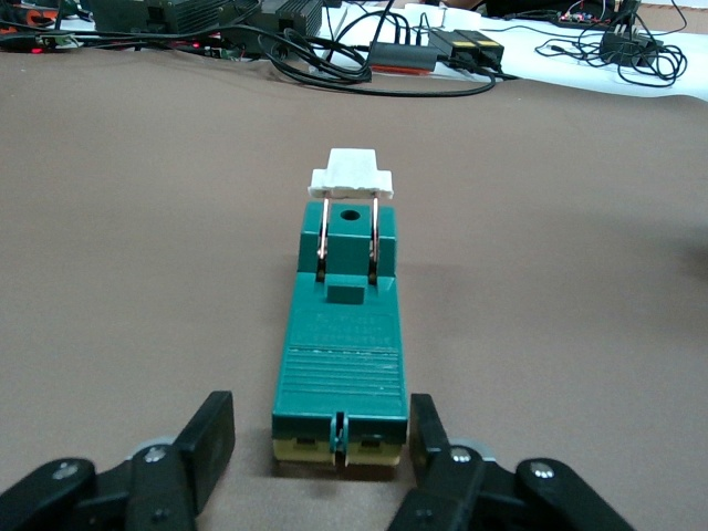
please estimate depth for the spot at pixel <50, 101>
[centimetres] 40.7 centimetres
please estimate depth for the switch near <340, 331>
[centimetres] 15.9 centimetres
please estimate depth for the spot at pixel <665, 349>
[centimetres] 20.4 centimetres
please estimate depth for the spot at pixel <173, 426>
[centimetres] 15.7 centimetres
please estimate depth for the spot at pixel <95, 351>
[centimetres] 18.2 centimetres
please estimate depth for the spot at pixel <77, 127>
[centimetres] 36.2 centimetres
